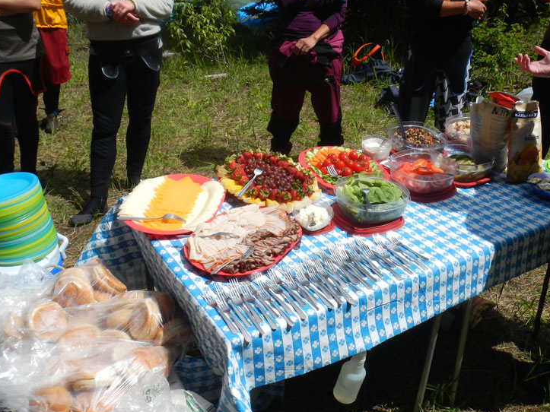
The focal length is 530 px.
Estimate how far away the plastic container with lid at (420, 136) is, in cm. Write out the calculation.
Opposite edges: (388, 137), (442, 134)
Real span ≈ 29.2 cm
Apparent span = sqrt((442 - 388)^2 + (137 - 134)^2) = 54 px
Depth = focal length * real span / apparent span = 530 * 29.2 / 54 = 286.6 cm
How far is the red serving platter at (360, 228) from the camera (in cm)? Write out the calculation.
Opposite edges: (331, 206), (404, 222)
Real span ≈ 30.2 cm
Apparent span = sqrt((404 - 331)^2 + (222 - 206)^2) = 75 px
Depth = focal length * real span / apparent span = 530 * 30.2 / 75 = 213.4 cm
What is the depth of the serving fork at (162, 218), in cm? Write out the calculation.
Opposite edges: (117, 217), (184, 218)
Real span ≈ 26.5 cm
Apparent span = sqrt((184 - 117)^2 + (218 - 217)^2) = 67 px
Depth = focal length * real span / apparent span = 530 * 26.5 / 67 = 209.6 cm
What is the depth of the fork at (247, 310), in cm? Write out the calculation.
Opposite edges: (230, 284), (261, 335)
Real span ≈ 19.7 cm
Apparent span = sqrt((261 - 230)^2 + (335 - 284)^2) = 60 px
Depth = focal length * real span / apparent span = 530 * 19.7 / 60 = 174.0 cm
